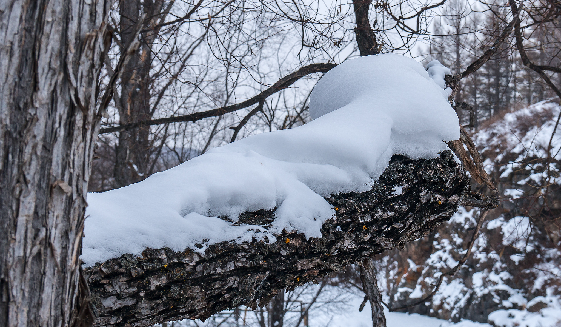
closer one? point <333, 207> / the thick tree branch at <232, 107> Point <333, 207>.
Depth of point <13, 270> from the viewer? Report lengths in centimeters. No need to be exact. 42 cm.
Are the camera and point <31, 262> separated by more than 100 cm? No.
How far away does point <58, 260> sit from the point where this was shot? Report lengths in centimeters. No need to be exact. 45 cm.
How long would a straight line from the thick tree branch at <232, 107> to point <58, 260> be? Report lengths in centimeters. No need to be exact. 121 cm.
